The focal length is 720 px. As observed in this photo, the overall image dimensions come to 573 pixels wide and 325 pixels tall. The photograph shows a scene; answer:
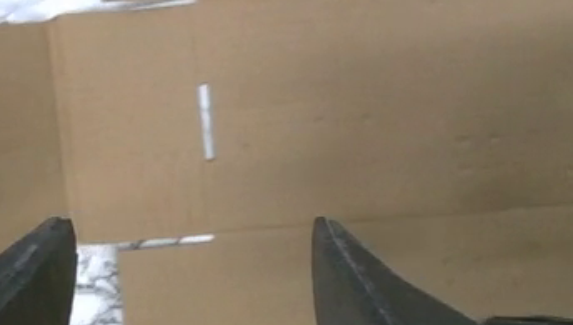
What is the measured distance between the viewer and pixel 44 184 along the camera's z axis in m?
0.28

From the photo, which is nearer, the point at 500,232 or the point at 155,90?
the point at 155,90

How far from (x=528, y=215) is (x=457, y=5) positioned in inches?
3.50

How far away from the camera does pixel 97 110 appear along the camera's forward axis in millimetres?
275

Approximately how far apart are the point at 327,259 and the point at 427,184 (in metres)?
0.17

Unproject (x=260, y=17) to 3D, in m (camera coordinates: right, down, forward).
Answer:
(-0.010, -0.056, 0.276)

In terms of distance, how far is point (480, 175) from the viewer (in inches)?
11.59

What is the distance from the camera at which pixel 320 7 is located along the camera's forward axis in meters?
0.28

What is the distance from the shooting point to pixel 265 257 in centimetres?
29.0

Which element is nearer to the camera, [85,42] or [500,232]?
[85,42]

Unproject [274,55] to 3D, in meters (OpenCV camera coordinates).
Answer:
(-0.005, -0.041, 0.279)

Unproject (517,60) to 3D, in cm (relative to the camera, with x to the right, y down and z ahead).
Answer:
(9.0, -4.0, 28.9)

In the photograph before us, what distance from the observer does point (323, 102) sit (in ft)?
0.93

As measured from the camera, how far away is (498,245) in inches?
11.78

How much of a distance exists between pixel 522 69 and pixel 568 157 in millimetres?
41

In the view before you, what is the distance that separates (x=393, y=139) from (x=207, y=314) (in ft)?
0.33

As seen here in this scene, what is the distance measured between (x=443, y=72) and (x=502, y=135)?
0.04m

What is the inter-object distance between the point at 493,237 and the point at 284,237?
85 mm

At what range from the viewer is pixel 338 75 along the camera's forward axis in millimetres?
283

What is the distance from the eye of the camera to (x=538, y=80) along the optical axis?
29.2 cm
